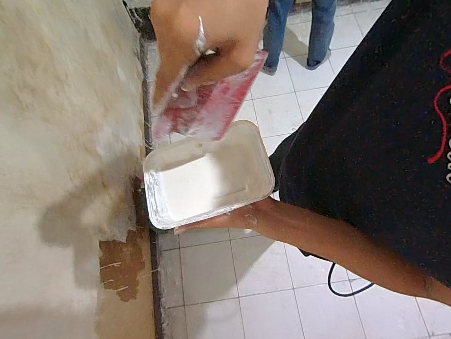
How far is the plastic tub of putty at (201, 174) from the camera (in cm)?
33.0
